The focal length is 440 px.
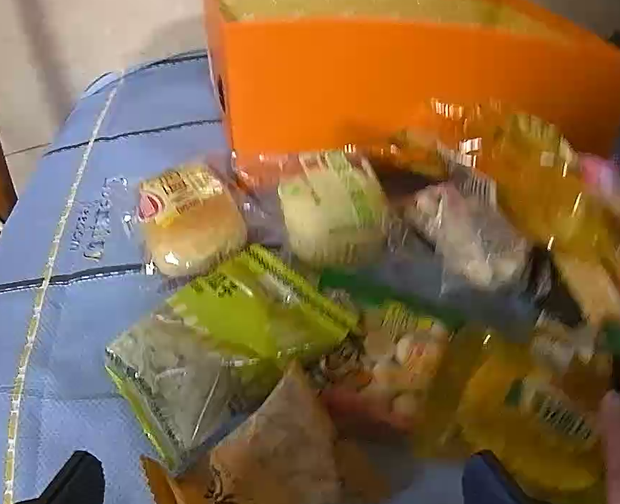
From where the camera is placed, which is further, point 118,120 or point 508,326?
point 118,120

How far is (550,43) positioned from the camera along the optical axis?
24.2cm

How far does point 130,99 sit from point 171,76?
57 millimetres

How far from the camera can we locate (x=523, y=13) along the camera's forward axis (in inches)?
15.33

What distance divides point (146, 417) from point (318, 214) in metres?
0.125

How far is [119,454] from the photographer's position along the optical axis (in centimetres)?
15.9

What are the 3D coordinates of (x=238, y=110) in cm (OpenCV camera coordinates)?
(-3.9, -8.1, 23.8)

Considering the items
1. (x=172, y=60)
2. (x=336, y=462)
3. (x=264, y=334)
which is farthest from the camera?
(x=172, y=60)

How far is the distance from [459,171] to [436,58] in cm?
8.6

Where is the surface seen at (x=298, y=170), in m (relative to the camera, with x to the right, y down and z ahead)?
(-0.006, -0.046, 0.243)

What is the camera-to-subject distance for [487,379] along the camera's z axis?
15.5cm

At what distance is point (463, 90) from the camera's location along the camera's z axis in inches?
10.21

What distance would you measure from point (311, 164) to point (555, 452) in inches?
7.32

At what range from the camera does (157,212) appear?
0.221 metres

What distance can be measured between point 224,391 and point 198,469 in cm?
3.2

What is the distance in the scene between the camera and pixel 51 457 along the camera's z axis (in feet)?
0.506

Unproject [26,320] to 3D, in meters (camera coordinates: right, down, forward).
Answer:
(-0.159, 0.032, 0.208)

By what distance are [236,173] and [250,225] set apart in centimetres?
4.8

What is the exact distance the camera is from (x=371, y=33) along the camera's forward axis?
0.221 metres

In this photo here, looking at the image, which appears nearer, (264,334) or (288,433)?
(288,433)

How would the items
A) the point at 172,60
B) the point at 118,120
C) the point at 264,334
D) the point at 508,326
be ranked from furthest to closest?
the point at 172,60 → the point at 118,120 → the point at 508,326 → the point at 264,334

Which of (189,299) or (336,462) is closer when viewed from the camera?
(336,462)

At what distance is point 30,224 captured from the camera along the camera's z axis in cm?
26.9
